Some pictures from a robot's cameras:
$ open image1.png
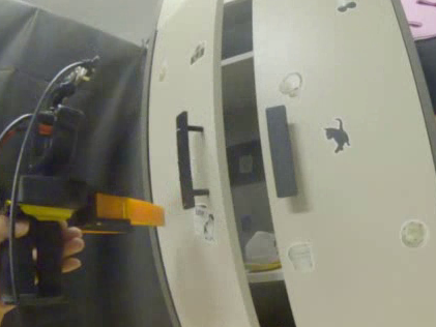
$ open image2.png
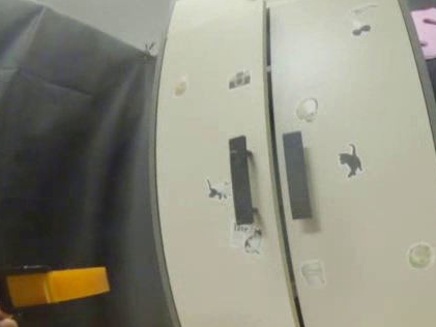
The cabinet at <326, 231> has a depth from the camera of 46.8 centimeters.
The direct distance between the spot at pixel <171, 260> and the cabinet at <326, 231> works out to 29.3 centimeters.
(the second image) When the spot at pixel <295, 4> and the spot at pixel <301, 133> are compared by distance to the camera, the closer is the spot at pixel <301, 133>.
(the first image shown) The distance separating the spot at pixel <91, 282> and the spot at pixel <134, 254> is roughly 23.4 centimeters.
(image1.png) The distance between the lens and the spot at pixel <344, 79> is 47.8 centimeters.
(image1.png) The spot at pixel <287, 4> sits 57.1 centimeters from the camera.
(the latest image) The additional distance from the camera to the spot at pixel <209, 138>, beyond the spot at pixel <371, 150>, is 12.7 centimeters.
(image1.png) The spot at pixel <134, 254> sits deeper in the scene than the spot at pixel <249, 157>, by 13.8 centimeters.
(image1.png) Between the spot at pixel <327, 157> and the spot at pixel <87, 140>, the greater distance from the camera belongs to the spot at pixel <87, 140>.
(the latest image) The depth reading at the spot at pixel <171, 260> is 58.9 centimeters.
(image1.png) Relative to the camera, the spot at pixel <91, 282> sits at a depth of 106.2 centimeters.
